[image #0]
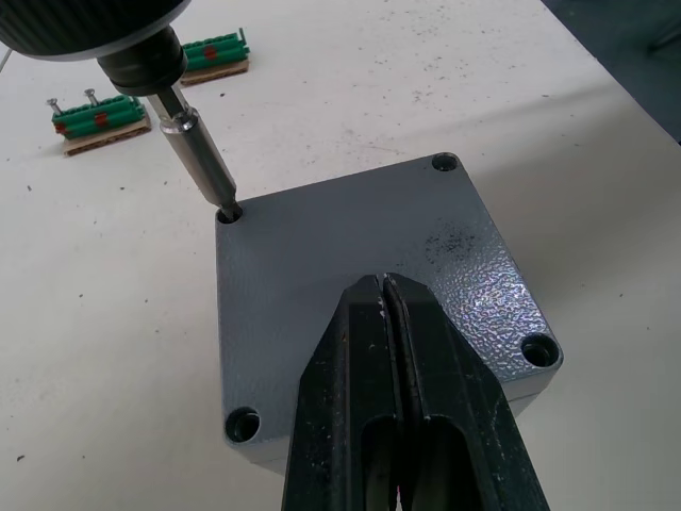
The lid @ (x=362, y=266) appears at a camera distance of 110 millimeters.
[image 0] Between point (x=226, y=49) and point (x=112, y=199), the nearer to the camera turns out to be point (x=112, y=199).
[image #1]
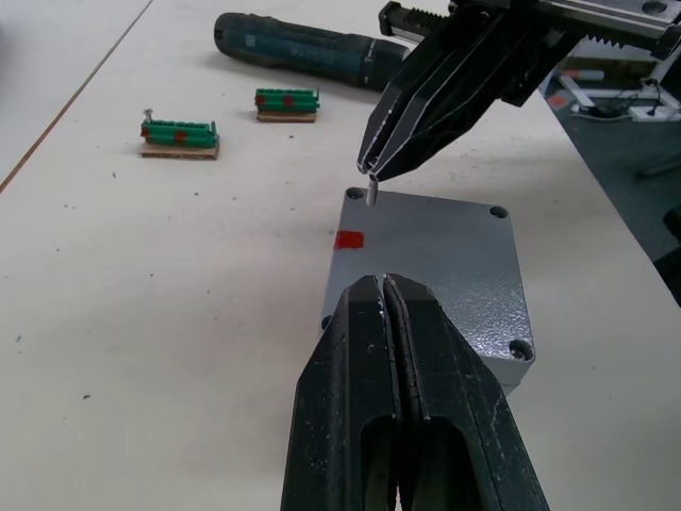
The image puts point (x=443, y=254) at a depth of 155 millimeters.
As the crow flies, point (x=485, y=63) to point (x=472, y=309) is 85 millimeters.
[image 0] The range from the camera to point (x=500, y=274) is 104 millimeters.
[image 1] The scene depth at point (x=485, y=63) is 144 millimeters.
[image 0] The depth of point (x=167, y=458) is 147 millimeters.
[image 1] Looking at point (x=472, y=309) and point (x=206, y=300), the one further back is point (x=206, y=300).
